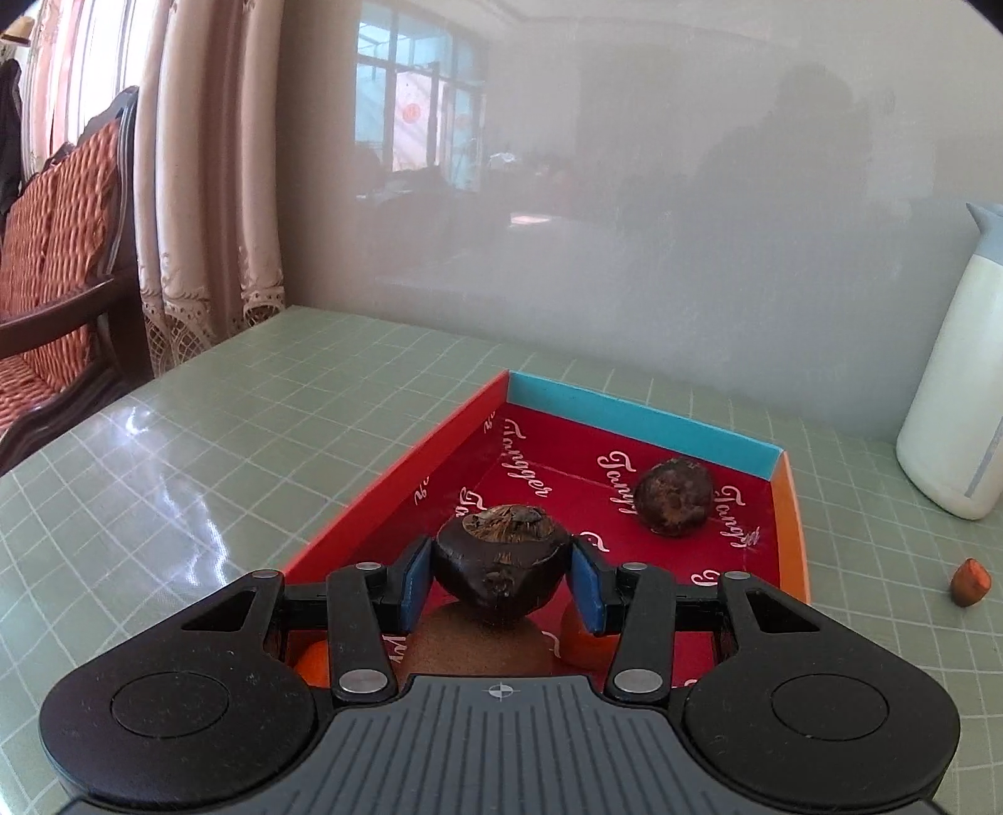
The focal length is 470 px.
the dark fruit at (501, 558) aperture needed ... 1.4 in
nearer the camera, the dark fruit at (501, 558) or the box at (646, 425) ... the dark fruit
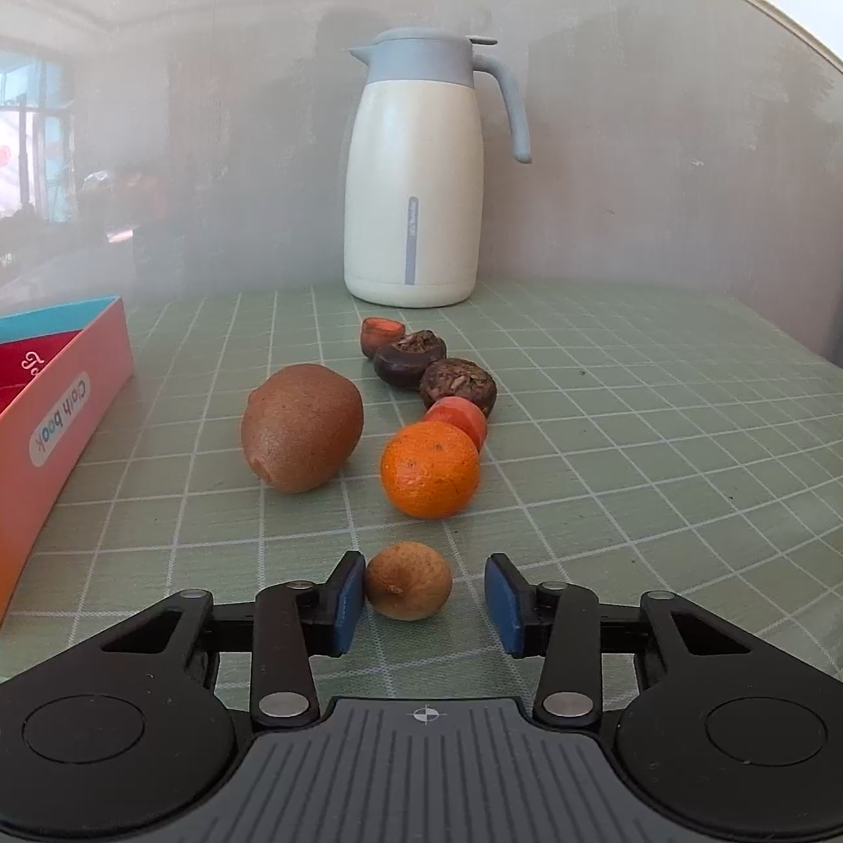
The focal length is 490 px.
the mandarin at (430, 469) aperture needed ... 1.5 in
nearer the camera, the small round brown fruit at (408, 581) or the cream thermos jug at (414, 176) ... the small round brown fruit
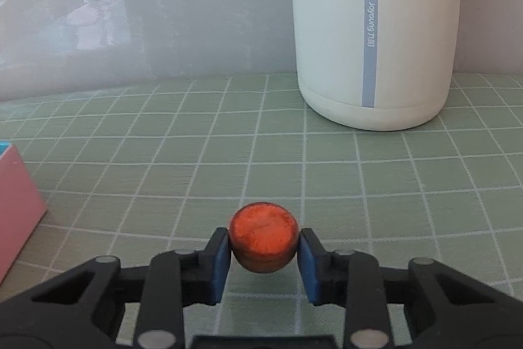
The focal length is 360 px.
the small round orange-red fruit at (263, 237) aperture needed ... 0.9 in
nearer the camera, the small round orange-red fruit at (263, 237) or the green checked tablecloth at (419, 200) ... the small round orange-red fruit
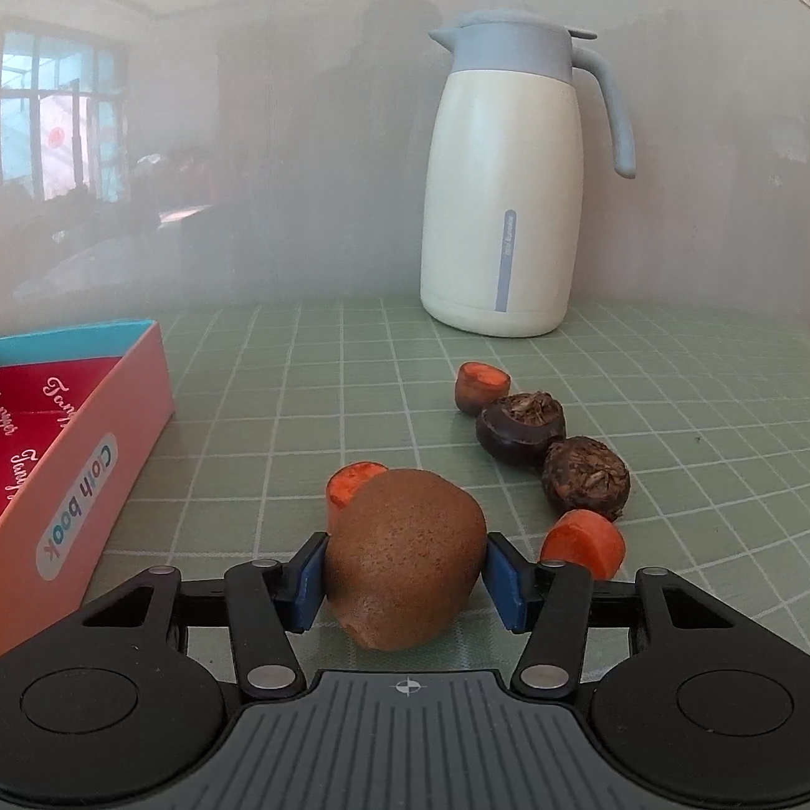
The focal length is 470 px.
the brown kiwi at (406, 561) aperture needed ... 1.8 in
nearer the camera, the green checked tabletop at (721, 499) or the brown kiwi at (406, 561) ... the brown kiwi
